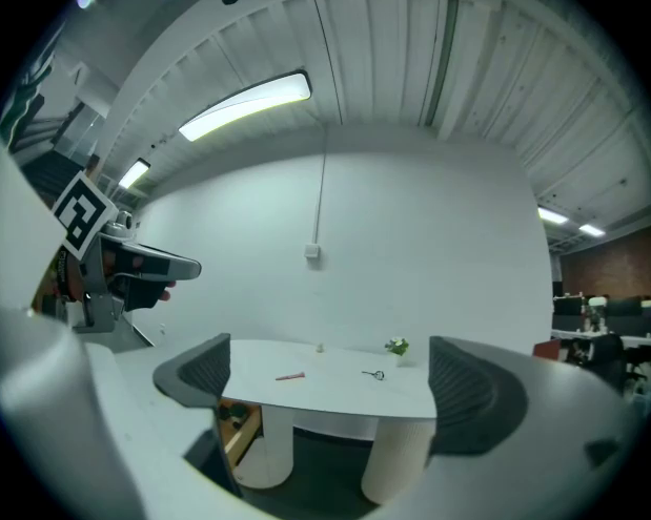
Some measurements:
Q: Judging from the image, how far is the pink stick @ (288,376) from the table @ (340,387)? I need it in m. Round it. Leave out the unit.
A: 0.20
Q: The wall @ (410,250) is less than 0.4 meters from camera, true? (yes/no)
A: No.
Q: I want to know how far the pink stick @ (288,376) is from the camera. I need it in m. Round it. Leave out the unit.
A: 0.52
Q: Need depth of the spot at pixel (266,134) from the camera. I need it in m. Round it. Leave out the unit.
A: 1.38
